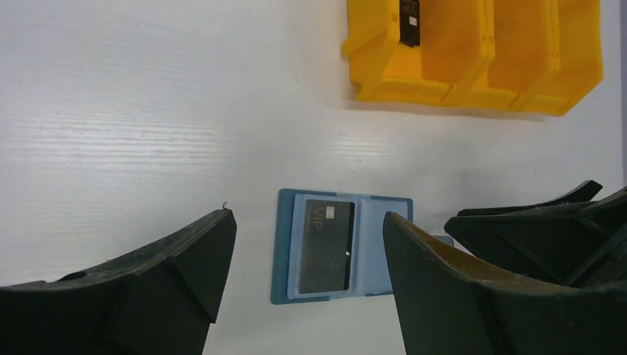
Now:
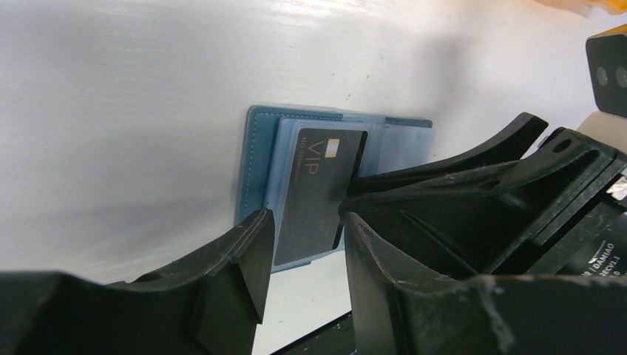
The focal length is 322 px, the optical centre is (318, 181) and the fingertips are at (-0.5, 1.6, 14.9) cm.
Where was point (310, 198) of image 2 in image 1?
[320, 245]
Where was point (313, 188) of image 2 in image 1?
[320, 238]
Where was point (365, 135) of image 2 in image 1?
[353, 205]
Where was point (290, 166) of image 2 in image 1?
[303, 223]
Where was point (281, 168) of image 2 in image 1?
[297, 224]
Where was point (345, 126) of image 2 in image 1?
[338, 199]
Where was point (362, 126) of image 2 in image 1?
[351, 199]
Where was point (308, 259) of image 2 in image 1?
[325, 294]
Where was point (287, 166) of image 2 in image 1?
[301, 223]
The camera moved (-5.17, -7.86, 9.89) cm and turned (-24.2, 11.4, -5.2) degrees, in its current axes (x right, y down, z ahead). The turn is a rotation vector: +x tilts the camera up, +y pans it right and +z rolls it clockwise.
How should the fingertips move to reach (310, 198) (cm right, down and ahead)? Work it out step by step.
Match in image 1: (320, 245)
Lens distortion: small
Corrected for the turn = (320, 245) rotated by (24.2, -11.4, 5.2) degrees = (254, 103)
Parallax in y = 103 - 198 = -95 px
Pixels from centre = 103 - 181 = -78 px
Depth = (focal length × move down - pixels from centre × move ahead) / parallax = (322 × (-7.86) - (-78) × 9.89) / (-95) = (-2530.92 - (-771.42)) / (-95) = -1759.5 / (-95) = 18.5 cm
Right of the camera = (x - centre x) × depth / focal length = (310 - 318) × 18.5 / 322 = -0.5 cm
Down from the camera = (y - centre y) × depth / focal length = (198 - 181) × 18.5 / 322 = 1.0 cm
From the fingertips = (right, down, depth) - fingertips = (-0.5, 1.0, 18.5) - (-0.5, 1.6, 14.9) = (0.0, -0.6, 3.6) cm
Between the fingers? no
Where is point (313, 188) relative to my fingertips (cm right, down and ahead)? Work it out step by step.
Match in image 1: (320, 238)
Lens distortion: small
Corrected for the turn = (320, 238) rotated by (24.2, -11.4, 5.2) degrees = (255, 96)
Parallax in y = 96 - 188 = -92 px
Pixels from centre = 96 - 181 = -85 px
Depth = (focal length × move down - pixels from centre × move ahead) / parallax = (322 × (-7.86) - (-85) × 9.89) / (-92) = (-2530.92 - (-840.65)) / (-92) = -1690.27 / (-92) = 18.4 cm
Right of the camera = (x - centre x) × depth / focal length = (313 - 318) × 18.4 / 322 = -0.3 cm
Down from the camera = (y - centre y) × depth / focal length = (188 - 181) × 18.4 / 322 = 0.4 cm
From the fingertips = (right, down, depth) - fingertips = (-0.3, 0.4, 18.4) - (-0.5, 1.6, 14.9) = (0.2, -1.2, 3.5) cm
Between the fingers? no
